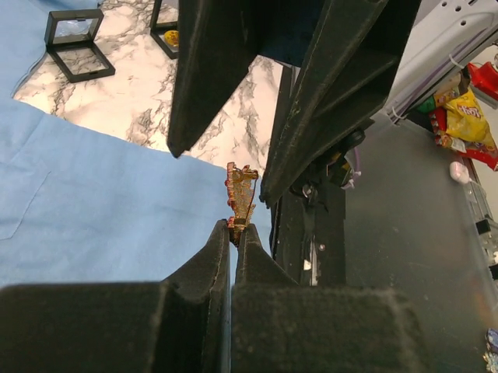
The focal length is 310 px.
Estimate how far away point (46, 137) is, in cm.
37.6
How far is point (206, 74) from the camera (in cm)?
13.0
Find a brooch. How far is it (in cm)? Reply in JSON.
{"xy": [241, 193], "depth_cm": 15.2}
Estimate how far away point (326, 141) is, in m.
0.133
